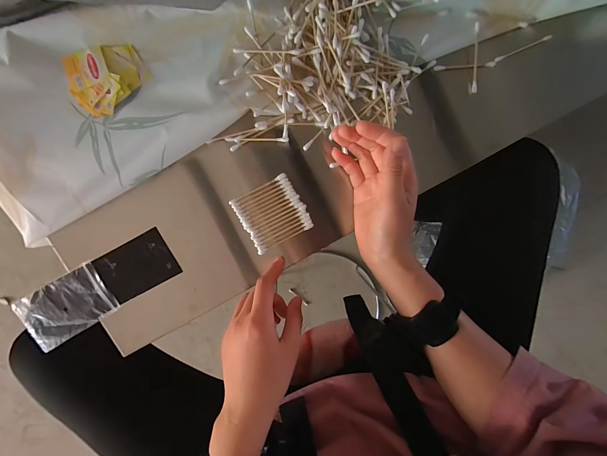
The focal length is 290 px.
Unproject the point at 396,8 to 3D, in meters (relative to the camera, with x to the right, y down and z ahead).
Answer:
(0.095, -0.226, 0.294)

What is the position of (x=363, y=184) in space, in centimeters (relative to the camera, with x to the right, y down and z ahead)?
(6.5, -4.7, 30.9)

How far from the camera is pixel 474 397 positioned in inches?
10.68

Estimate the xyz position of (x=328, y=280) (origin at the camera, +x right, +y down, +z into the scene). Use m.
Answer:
(0.075, 0.159, 0.863)

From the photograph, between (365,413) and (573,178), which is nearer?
(365,413)

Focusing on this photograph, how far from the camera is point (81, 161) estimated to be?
30.3 centimetres

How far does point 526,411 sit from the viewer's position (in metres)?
0.25

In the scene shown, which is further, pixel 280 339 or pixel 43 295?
pixel 43 295

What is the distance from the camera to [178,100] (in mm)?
306

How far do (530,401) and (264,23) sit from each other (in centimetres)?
45.3

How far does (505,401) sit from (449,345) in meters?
0.06

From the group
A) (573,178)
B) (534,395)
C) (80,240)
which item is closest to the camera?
(534,395)

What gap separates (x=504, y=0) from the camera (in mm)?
301

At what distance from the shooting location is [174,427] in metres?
0.37

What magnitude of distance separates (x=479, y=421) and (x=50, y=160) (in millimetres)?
510

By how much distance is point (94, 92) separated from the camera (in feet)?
1.01

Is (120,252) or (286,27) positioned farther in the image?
(120,252)

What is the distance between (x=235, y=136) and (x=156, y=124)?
0.264 ft

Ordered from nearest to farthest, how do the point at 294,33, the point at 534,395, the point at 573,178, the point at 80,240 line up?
the point at 534,395
the point at 294,33
the point at 80,240
the point at 573,178

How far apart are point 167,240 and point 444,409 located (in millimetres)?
356

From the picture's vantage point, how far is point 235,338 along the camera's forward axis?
279 millimetres

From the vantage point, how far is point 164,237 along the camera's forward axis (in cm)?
33.3

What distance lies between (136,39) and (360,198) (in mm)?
292
